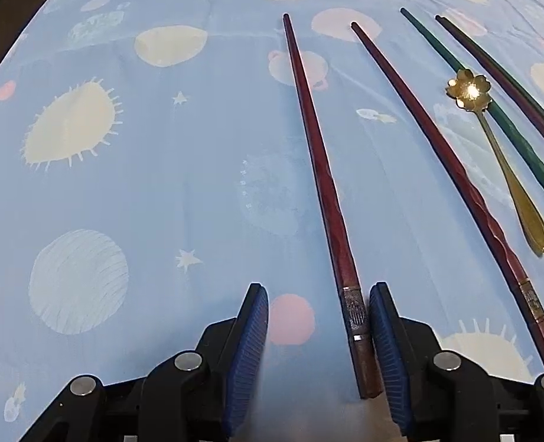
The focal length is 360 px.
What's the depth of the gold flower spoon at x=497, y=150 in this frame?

about 0.165 m

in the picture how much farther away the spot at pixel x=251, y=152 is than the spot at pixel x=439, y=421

about 0.103 m

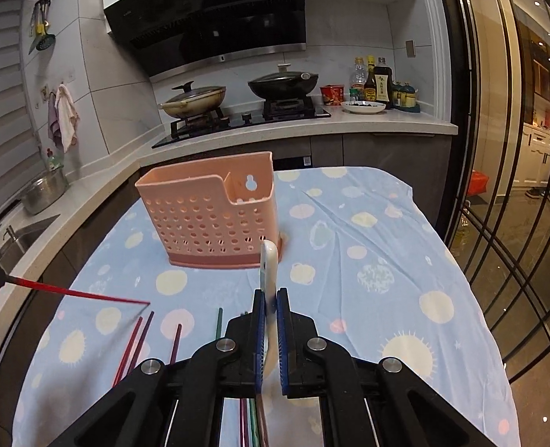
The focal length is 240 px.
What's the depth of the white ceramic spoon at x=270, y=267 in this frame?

about 0.111 m

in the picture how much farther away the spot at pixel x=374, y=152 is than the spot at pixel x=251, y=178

about 0.510 m

